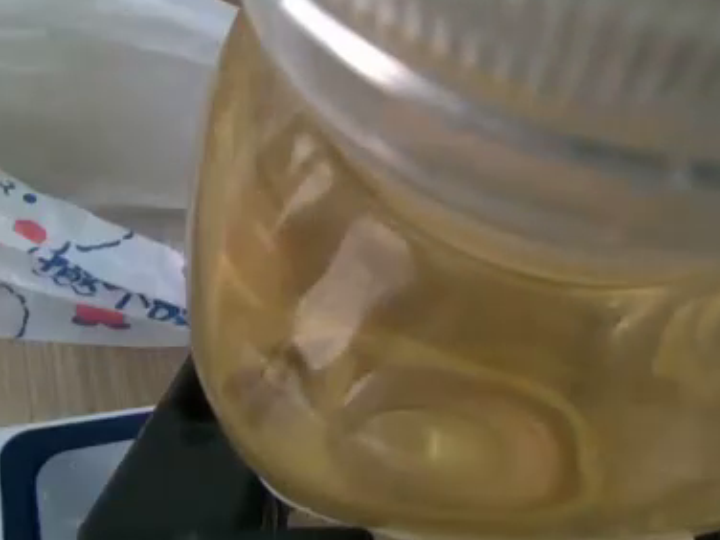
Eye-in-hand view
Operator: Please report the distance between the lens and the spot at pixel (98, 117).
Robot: About 0.432 meters.
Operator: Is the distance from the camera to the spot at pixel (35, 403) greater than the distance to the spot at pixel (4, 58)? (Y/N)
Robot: N.
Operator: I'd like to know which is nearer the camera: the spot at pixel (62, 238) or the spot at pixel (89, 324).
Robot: The spot at pixel (62, 238).
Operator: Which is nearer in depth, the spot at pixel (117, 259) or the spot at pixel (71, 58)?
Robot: The spot at pixel (117, 259).
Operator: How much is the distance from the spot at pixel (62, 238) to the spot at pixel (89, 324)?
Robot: About 0.072 meters.
